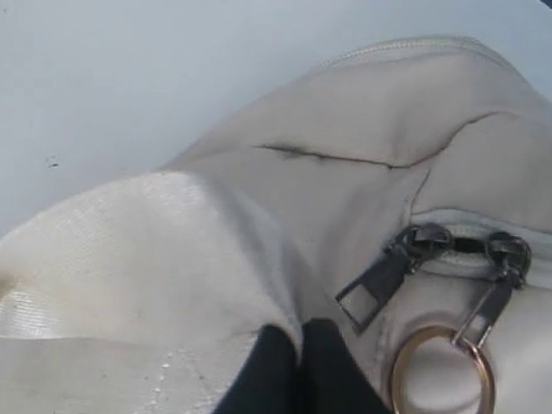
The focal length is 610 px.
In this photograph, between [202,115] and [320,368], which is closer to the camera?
[320,368]

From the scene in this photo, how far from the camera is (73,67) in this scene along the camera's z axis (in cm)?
40.8

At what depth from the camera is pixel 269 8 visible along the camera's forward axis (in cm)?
49.4

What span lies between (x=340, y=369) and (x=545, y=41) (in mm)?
568

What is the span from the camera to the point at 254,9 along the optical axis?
1.602 ft

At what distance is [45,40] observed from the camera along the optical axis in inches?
16.26

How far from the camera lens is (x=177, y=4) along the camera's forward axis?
18.34 inches

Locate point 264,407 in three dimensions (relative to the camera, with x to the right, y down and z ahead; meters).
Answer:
(-0.002, 0.027, 0.084)

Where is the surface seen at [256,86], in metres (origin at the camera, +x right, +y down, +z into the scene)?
(-0.014, -0.088, 0.445)

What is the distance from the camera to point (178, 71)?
16.99 inches

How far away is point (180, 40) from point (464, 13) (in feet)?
0.910

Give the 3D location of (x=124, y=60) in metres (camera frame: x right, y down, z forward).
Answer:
(-0.104, -0.101, 0.423)

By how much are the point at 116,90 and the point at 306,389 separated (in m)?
0.350

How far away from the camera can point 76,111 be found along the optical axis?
0.390 m

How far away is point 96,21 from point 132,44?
3.0 centimetres

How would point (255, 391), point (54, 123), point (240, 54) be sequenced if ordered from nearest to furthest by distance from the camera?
point (255, 391) < point (54, 123) < point (240, 54)

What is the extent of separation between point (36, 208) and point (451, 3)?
1.367 ft

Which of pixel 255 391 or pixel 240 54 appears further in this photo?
pixel 240 54

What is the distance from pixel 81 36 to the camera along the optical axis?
1.388ft

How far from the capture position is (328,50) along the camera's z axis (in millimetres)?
487

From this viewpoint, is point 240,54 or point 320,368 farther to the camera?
point 240,54

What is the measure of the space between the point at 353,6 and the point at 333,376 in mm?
480

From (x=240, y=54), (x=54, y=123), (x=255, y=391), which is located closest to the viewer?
(x=255, y=391)
